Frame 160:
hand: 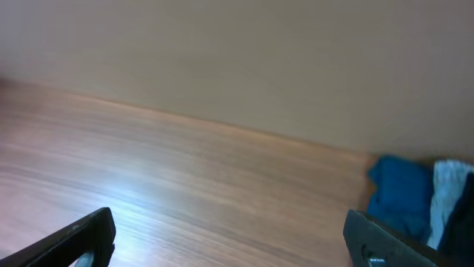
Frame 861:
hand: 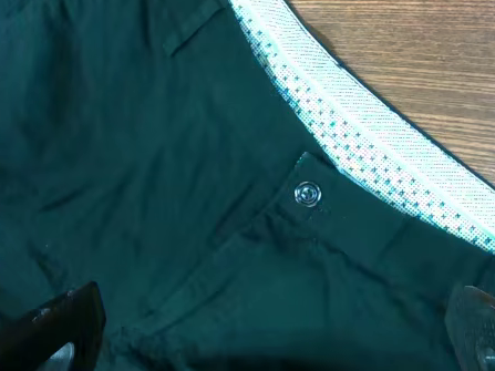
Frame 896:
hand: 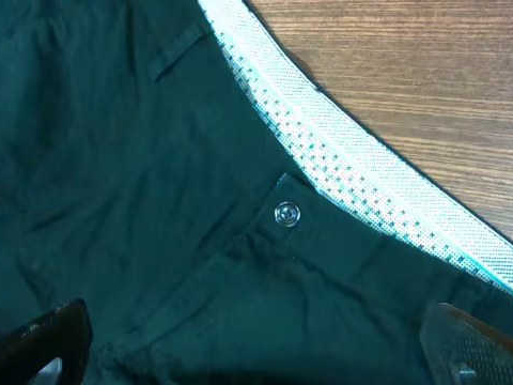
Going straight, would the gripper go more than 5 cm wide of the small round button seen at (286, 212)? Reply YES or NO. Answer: NO.
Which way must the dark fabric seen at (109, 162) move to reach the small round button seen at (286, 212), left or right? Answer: right
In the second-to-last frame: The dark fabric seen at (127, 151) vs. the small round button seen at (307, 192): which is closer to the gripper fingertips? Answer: small round button
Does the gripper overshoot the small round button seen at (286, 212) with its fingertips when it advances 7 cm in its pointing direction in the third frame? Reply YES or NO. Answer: NO.
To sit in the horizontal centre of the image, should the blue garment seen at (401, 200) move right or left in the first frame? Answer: left
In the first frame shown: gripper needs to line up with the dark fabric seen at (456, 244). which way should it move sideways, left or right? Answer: right
